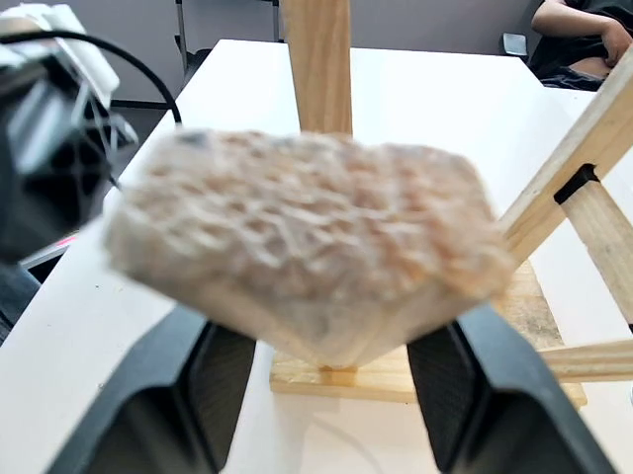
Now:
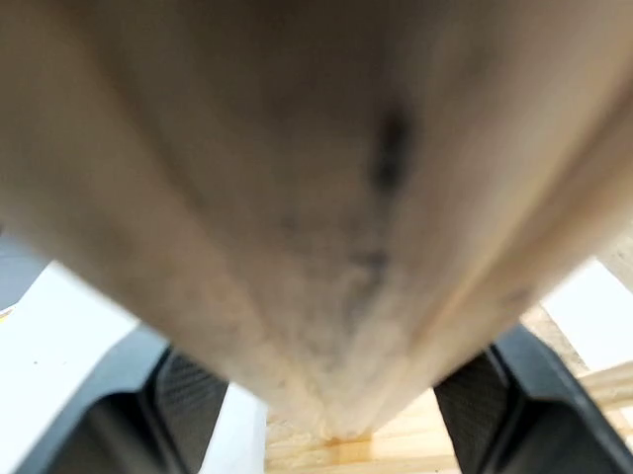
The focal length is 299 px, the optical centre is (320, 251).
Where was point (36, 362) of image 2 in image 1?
[102, 293]
